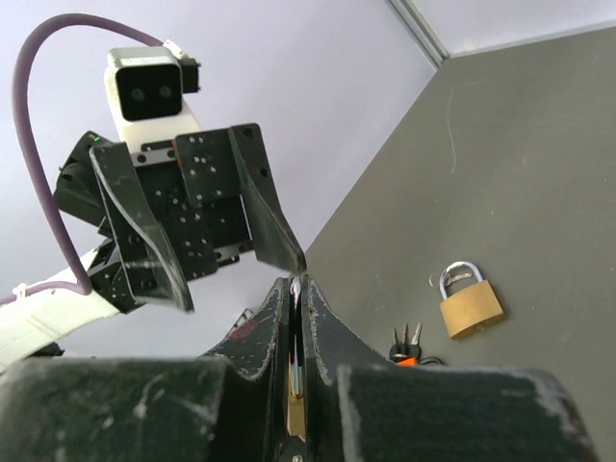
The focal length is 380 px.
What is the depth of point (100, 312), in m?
0.381
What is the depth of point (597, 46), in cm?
53.5
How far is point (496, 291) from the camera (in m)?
0.442
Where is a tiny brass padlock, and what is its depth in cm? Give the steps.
Position in the image: (472, 310)
Edge pixels: (441, 310), (489, 286)
Apparent span = √((489 - 441)² + (310 - 286)²) = 54 px
True span ≈ 6.3 cm
Distance = focal length × true span / apparent span = 380 × 6.3 / 54 = 44.3 cm
